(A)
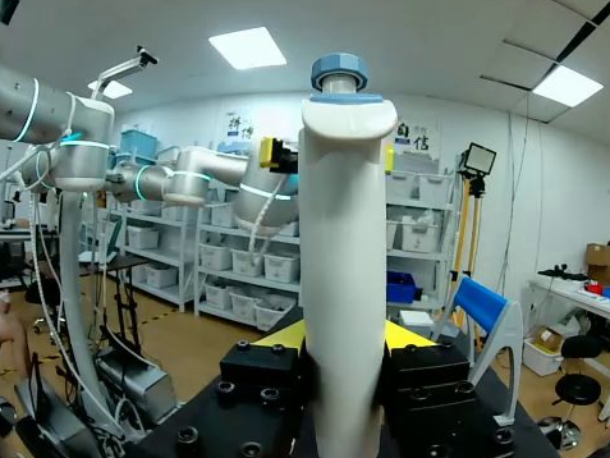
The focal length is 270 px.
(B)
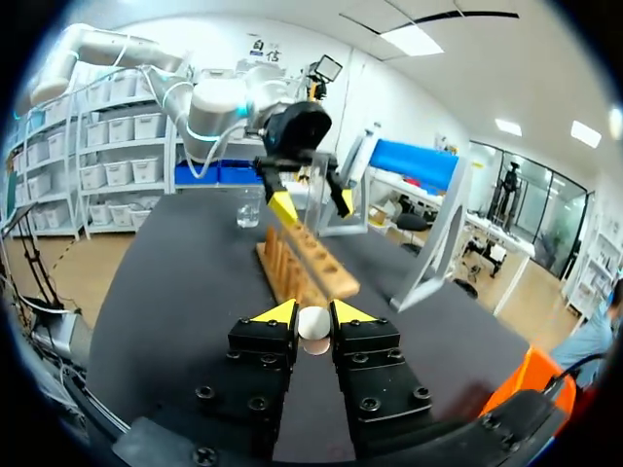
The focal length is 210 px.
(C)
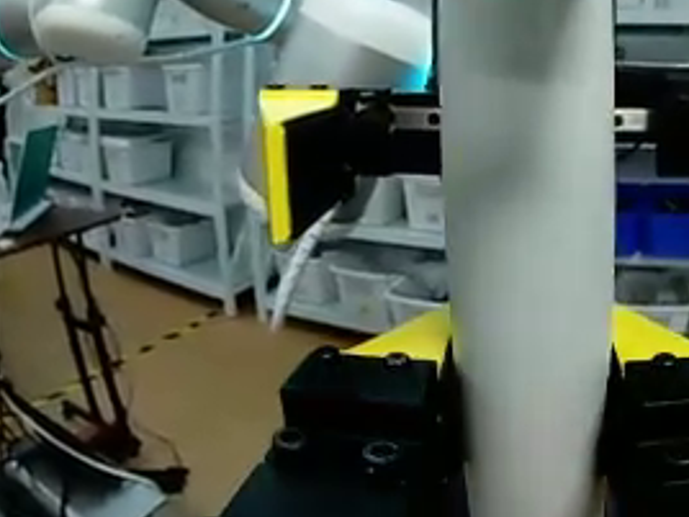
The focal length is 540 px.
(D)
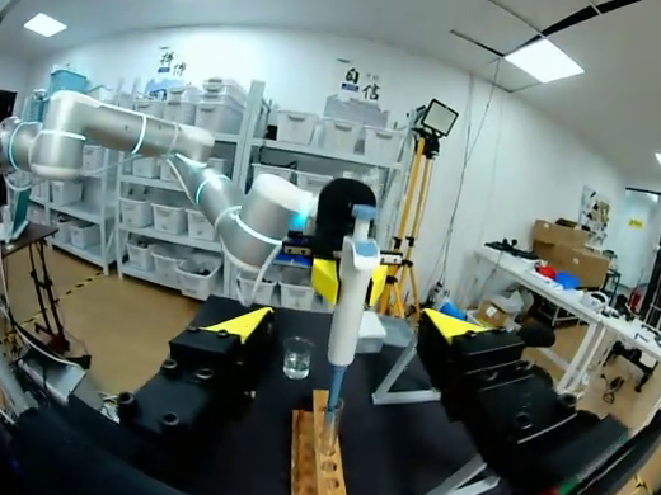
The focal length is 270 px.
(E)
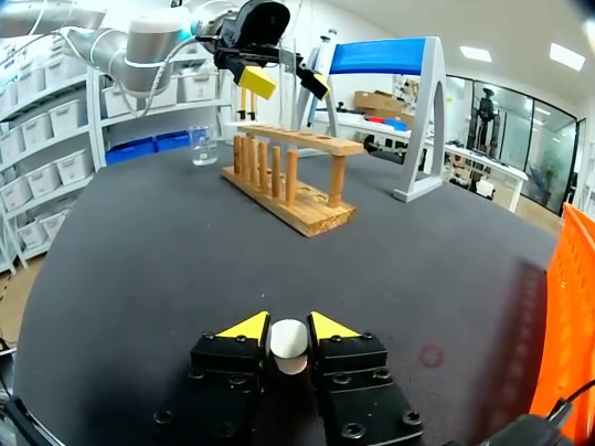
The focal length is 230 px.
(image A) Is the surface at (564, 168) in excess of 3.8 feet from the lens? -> Yes.
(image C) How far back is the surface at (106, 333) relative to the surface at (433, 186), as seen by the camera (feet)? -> 1.2 feet.
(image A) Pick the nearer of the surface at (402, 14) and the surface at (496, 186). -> The surface at (402, 14).
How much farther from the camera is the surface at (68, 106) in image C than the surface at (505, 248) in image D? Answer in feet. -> 4.0 feet.
